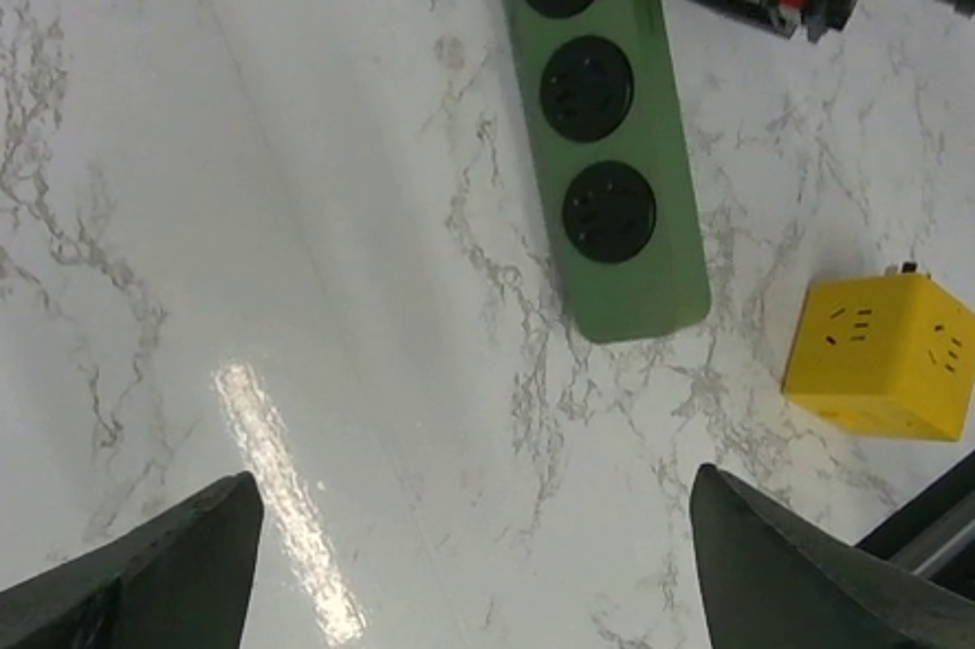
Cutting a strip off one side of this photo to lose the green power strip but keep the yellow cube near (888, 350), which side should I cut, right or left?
Left.
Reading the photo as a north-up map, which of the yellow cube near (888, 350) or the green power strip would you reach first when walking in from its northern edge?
The green power strip.
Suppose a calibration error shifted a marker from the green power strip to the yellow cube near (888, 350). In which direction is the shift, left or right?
Right.
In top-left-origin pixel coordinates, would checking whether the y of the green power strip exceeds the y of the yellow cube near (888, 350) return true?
No.
